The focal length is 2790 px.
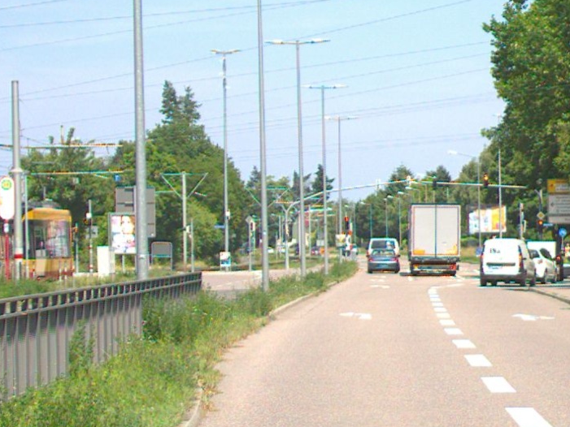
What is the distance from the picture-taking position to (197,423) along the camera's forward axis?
21065mm

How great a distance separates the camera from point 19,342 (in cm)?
2222

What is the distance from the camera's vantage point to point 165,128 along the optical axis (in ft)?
137

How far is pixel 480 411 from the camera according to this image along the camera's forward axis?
25.0 meters

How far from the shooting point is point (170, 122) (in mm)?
42081
